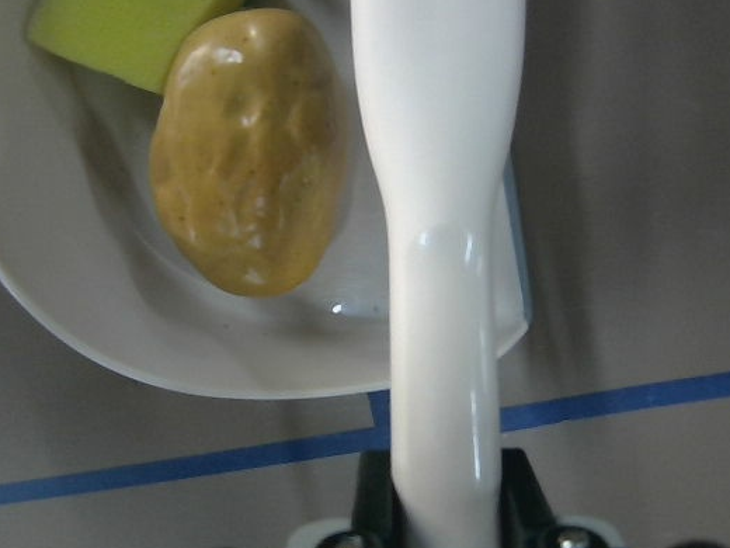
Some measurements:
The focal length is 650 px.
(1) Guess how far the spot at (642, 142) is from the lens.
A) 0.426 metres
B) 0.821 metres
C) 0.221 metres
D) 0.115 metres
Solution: C) 0.221 metres
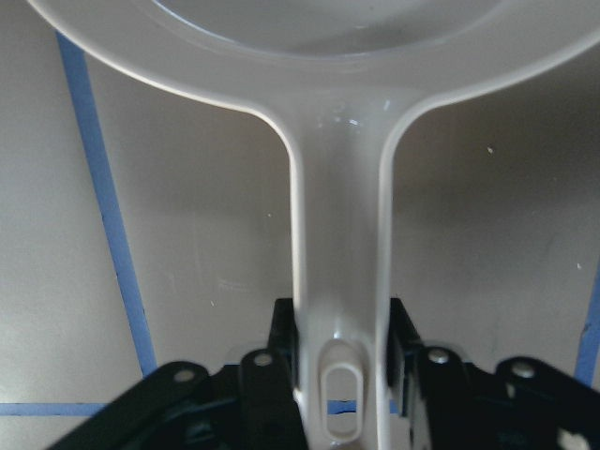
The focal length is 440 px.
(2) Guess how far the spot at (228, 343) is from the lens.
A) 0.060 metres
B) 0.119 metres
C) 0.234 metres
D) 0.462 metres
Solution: C) 0.234 metres
